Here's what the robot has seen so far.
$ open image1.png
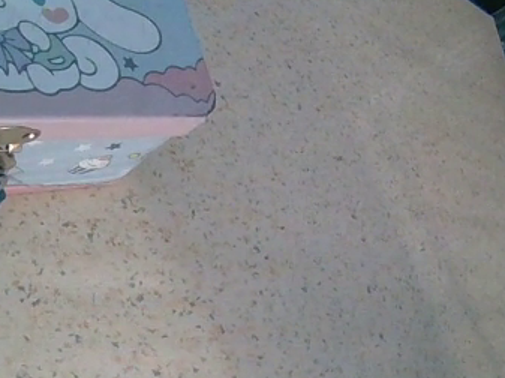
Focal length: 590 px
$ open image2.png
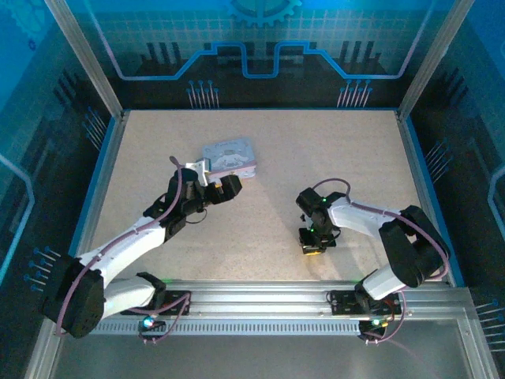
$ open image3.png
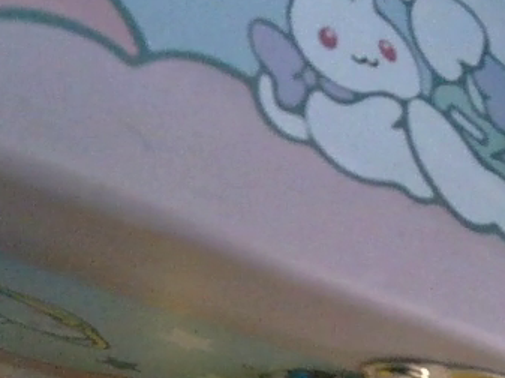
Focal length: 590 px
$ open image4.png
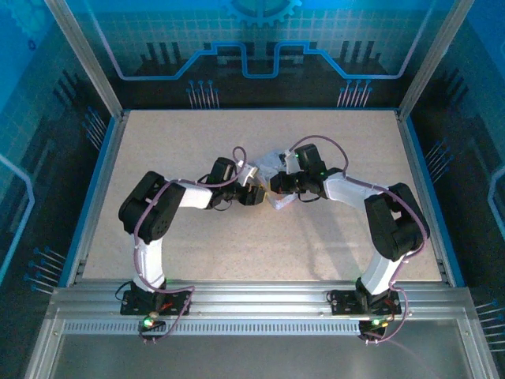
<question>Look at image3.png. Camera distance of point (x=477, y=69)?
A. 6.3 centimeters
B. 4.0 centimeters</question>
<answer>A</answer>
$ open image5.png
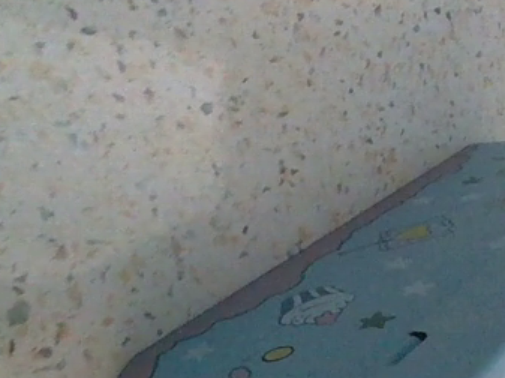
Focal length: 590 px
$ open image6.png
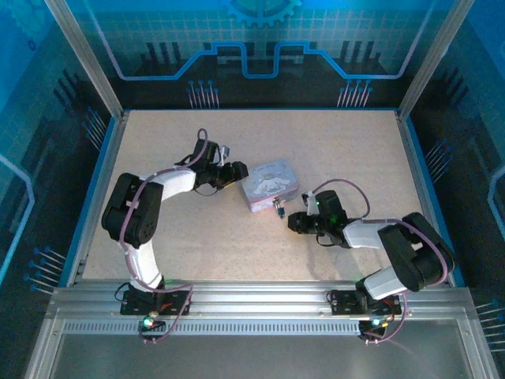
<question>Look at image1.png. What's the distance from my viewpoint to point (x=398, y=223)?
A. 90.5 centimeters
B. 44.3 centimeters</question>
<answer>B</answer>
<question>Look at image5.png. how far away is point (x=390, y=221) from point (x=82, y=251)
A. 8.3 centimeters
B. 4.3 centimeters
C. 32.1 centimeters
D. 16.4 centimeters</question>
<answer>A</answer>
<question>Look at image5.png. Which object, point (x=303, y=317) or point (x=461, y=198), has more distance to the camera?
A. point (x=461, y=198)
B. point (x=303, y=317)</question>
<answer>A</answer>
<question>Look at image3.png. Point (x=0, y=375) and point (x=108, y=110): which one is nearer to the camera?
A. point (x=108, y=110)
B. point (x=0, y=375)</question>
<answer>A</answer>
